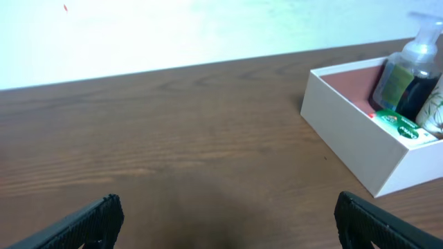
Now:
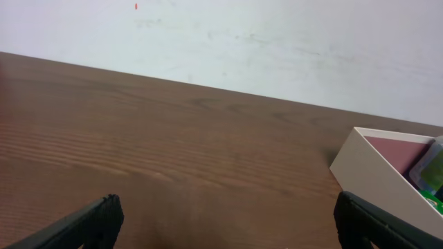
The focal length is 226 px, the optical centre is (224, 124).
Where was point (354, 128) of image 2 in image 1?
[311, 71]
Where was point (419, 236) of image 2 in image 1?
on the gripper
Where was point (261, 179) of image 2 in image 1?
[238, 144]
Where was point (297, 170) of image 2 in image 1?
[271, 125]
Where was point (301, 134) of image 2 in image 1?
[269, 88]
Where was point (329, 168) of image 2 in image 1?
[300, 114]
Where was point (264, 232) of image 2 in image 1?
[248, 191]
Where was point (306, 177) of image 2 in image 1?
[280, 129]
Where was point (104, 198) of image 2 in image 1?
on the gripper
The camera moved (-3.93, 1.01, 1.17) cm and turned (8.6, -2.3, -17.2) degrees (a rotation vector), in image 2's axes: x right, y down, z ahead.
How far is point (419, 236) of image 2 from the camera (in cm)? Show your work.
In image 1: it moves with the camera, so can't triangulate
Estimated depth ≈ 5.9 cm
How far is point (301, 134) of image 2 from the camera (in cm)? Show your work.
In image 1: (269, 88)
Lens distortion: small
Without the rotation = (269, 88) rotated by (-8.6, 2.3, 17.2) degrees = (282, 138)
Parallax in x = 282 - 301 = -19 px
Pixels from centre = 282 - 224 = 58 px
Depth = (focal length · move right - pixels from centre · move ahead) / parallax = (226 · (-3.93) - 58 · 1.17) / (-19) = (-888.18 - 67.86) / (-19) = -956.04 / (-19) = 50.3 cm
